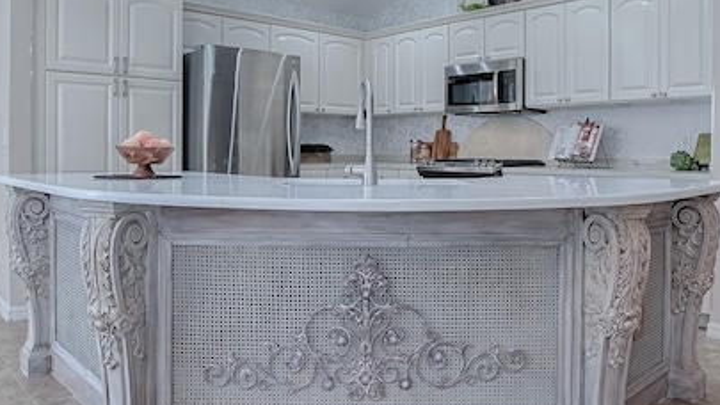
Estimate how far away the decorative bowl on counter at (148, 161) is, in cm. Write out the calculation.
Edge pixels: (116, 149), (174, 150)
True size ≈ 23.6 cm
Size in pixels = √((174 - 116)² + (150 - 149)²) = 58 px
Focal length ≈ 610 px
Distance = focal length × true size / size in pixels = 610 × 23.6 / 58 = 248.2 cm
